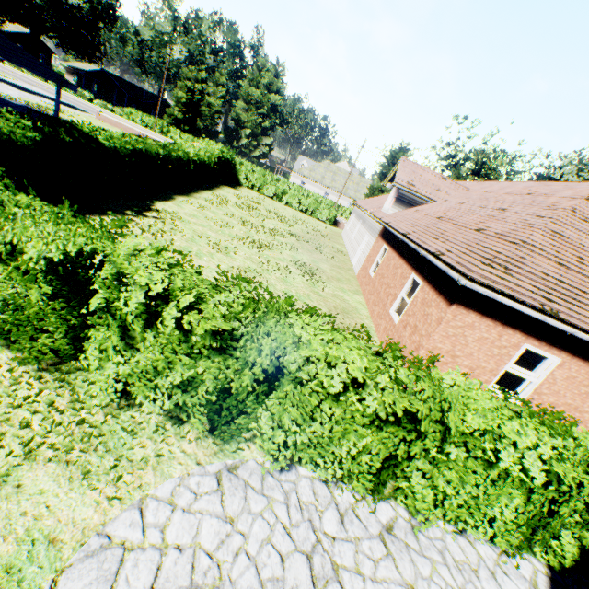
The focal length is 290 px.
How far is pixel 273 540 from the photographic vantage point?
3.63 meters

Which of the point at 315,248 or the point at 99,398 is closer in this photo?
the point at 99,398

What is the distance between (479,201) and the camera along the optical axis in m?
13.5

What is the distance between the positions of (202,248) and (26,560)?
972 cm

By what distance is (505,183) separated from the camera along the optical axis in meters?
15.7

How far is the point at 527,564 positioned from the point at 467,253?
6310 mm

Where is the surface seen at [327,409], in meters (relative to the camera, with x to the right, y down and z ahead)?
(0.45, 1.59, 4.09)

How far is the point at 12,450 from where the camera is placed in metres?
3.33

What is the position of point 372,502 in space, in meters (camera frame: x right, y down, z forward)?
(1.20, 3.19, 4.53)

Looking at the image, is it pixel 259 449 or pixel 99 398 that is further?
pixel 259 449

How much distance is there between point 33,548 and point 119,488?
0.78 m

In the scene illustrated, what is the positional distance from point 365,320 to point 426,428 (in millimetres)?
8163

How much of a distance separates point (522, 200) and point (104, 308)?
14102 mm

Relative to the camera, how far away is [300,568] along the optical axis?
137 inches

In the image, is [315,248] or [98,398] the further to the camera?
[315,248]

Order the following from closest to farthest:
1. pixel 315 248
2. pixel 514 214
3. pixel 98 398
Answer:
pixel 98 398, pixel 514 214, pixel 315 248

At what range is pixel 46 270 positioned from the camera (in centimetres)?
357

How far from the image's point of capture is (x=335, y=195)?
188ft

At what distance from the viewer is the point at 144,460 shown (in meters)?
3.84

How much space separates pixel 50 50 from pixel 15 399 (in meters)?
95.9

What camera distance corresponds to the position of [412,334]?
328 inches

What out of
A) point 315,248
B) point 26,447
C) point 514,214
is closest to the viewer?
point 26,447

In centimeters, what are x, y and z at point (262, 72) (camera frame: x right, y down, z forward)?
(-772, -5401, 7156)
